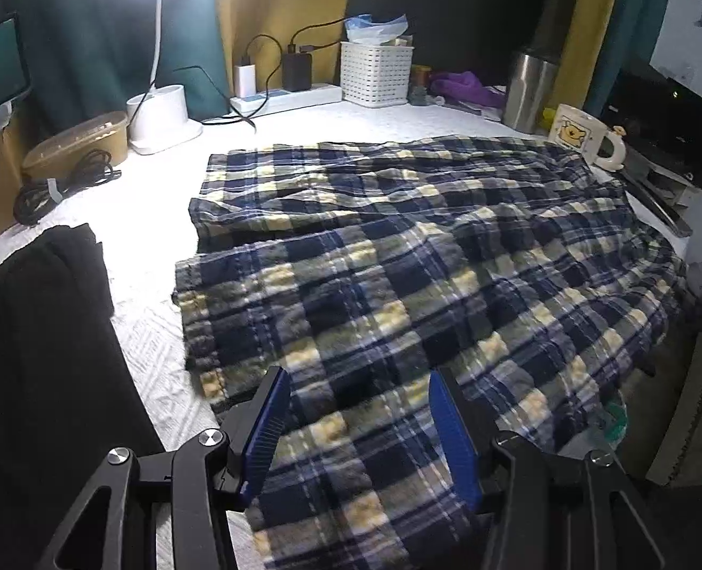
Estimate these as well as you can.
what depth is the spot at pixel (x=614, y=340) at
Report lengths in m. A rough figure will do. ~0.16m
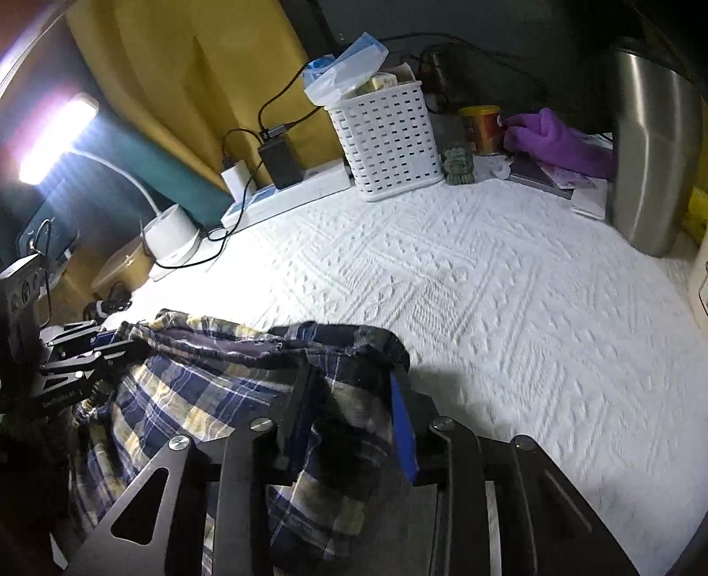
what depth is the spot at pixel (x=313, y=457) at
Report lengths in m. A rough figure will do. ~0.09m
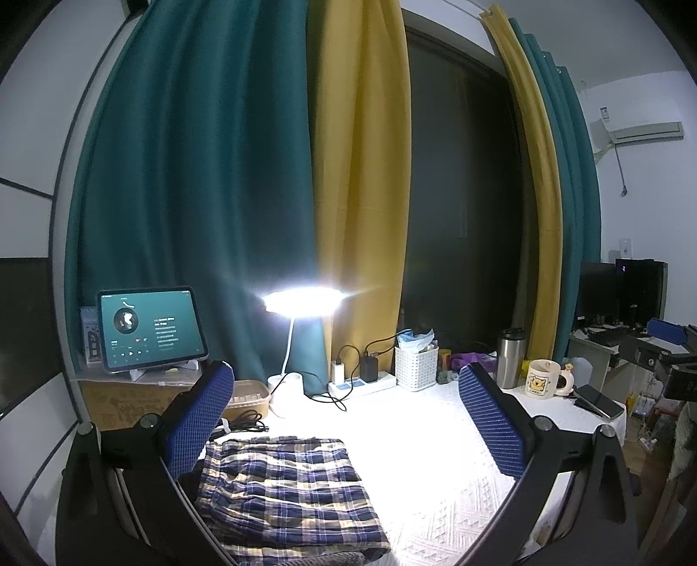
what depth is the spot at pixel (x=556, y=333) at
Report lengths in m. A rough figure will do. ~0.83m
